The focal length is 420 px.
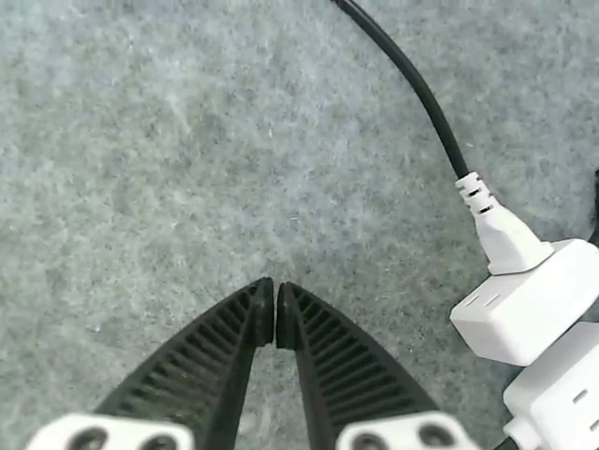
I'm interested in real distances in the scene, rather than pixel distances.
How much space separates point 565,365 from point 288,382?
0.330 ft

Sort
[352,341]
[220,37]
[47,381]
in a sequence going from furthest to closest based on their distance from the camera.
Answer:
[220,37]
[47,381]
[352,341]

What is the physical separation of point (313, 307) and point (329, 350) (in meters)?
0.021

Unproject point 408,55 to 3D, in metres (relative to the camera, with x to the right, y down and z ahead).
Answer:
(0.040, -0.069, 0.171)

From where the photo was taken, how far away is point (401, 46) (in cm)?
17.1

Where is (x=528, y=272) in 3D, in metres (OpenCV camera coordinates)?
(0.076, 0.016, 0.148)

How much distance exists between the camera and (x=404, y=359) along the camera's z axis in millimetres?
160

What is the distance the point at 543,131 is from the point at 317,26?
104mm

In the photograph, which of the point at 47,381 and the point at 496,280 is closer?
the point at 47,381

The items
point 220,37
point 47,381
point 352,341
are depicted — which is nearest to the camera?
point 352,341

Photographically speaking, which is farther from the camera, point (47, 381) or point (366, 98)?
point (366, 98)

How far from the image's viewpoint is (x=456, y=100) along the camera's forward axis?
17.4cm

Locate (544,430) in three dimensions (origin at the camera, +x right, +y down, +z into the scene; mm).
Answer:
(82, 72, 148)

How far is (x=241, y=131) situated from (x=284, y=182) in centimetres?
2.4

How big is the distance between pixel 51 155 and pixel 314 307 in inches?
4.03

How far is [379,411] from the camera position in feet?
0.258

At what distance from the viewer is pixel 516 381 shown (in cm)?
16.3

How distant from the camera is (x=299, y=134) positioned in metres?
0.159

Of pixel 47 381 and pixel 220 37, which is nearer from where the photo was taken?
pixel 47 381

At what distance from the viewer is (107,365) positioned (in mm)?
140

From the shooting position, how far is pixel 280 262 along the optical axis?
0.505 feet

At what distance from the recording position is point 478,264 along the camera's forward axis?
0.169 m

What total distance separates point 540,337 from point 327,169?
0.305ft
